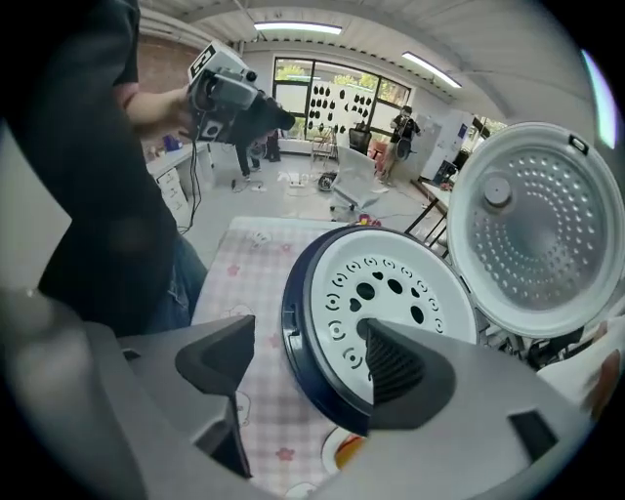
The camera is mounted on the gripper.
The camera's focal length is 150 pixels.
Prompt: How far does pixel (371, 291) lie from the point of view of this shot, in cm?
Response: 19.3 centimetres

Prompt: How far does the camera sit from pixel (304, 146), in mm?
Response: 3600 millimetres

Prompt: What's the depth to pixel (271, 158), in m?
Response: 3.288 metres

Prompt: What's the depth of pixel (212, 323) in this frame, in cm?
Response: 6.3 centimetres

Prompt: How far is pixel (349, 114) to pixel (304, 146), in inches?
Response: 59.8 inches

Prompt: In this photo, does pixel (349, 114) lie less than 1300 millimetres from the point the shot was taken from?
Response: No

